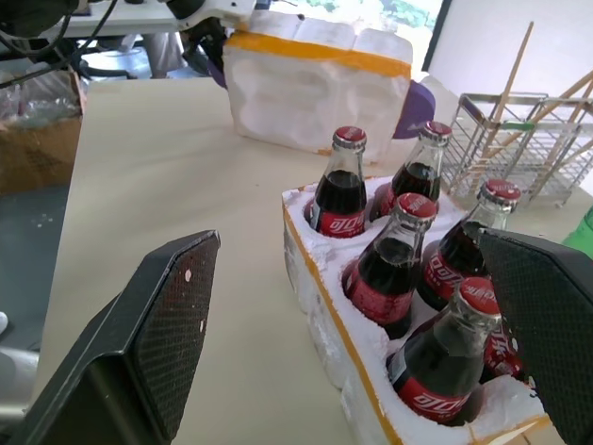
Operator: What's the camera depth reading for the spot at pixel <448, 359>, in inches? Just the number.
Robot: 8.4
Operator: From where the camera is, is the spot at pixel <428, 149> the more distant one compared to the spot at pixel <388, 56>?
Robot: no
Operator: Looking at this photo, what's the depth of the spot at pixel <467, 196>, in inches? Just the number.
Robot: 21.3
Operator: i need the depth for the spot at pixel <389, 98>
(Unit: inches) Just the number.
Robot: 19.6
Operator: Report the depth value at the spot at pixel <398, 401>. (Unit: inches) Just the number.
Robot: 9.1
Operator: What distance separates the spot at pixel <357, 369> from the camera, in inches? Just the number.
Robot: 10.0
